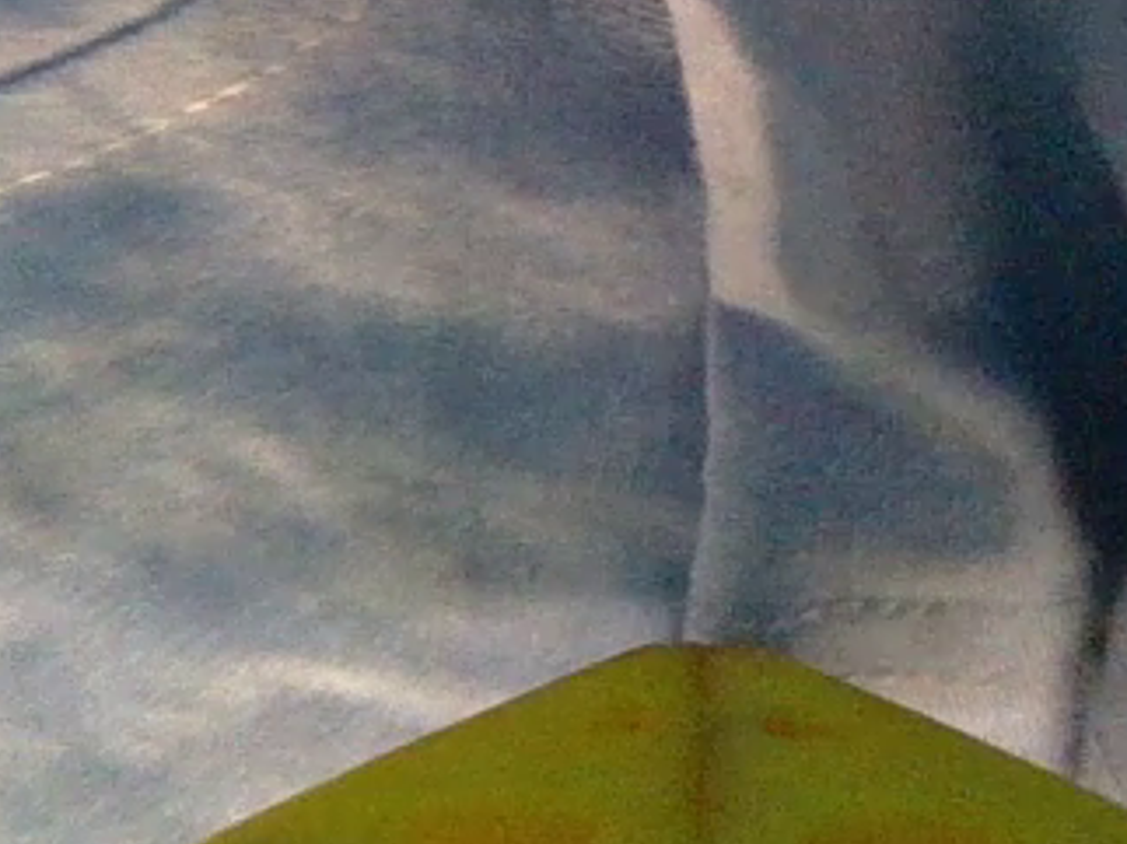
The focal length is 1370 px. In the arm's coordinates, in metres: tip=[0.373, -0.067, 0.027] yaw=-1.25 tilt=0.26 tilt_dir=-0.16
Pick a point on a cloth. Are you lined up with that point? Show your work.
Cloth: pixel (929, 43)
Spot straight below the gripper: (680, 623)
Error right in the picture ≈ 0.013 m
Error up in the picture ≈ 0.046 m
Picture right, in the arm's axes = (cos(yaw), sin(yaw)) = (cos(-1.25), sin(-1.25)) = (0.315, -0.949)
Picture up, in the arm's axes = (-sin(yaw), cos(yaw)) = (0.949, 0.315)
Move = error right × picture right + error up × picture up = 0.013 × (0.315, -0.949) + 0.046 × (0.949, 0.315) = (0.048, 0.002) m
Goal = tip + move = (0.373, -0.067) + (0.048, 0.002) = (0.421, -0.065) m
Length of the move = √(0.048² + 0.002²) = 0.048 m
Lined up (within 0.02 m)? 0.048 ≥ 0.02, so no
